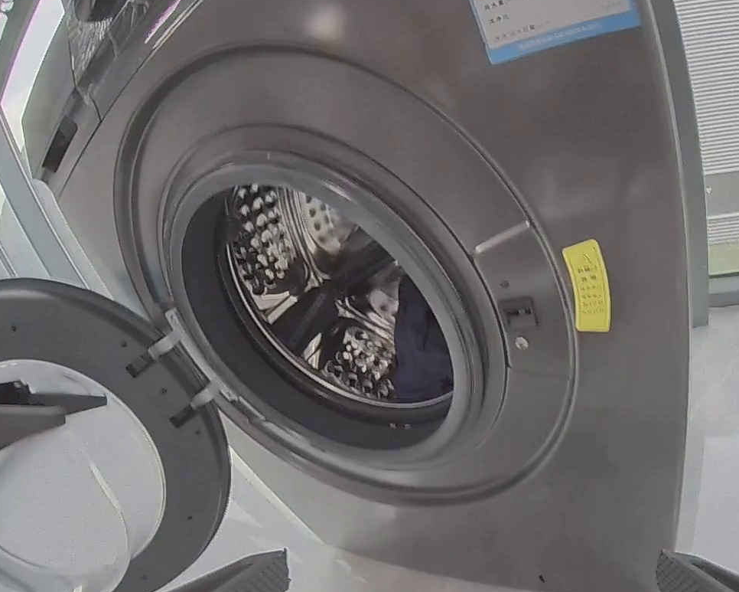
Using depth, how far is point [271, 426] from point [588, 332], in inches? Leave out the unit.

16.2

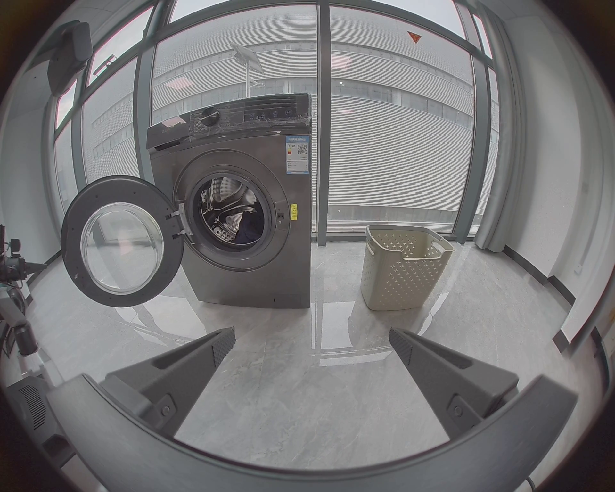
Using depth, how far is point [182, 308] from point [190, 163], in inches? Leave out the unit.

28.3

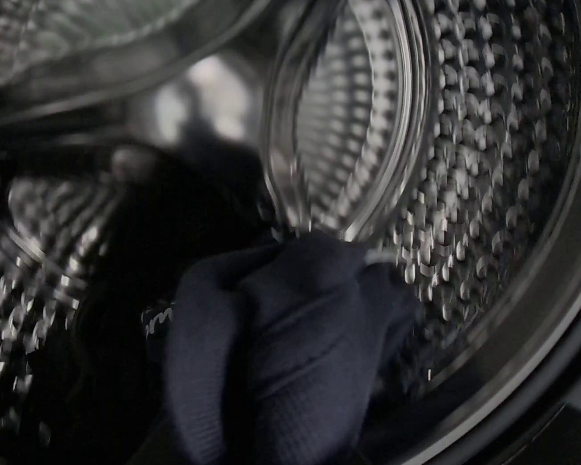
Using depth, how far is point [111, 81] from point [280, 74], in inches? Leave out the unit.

4.7

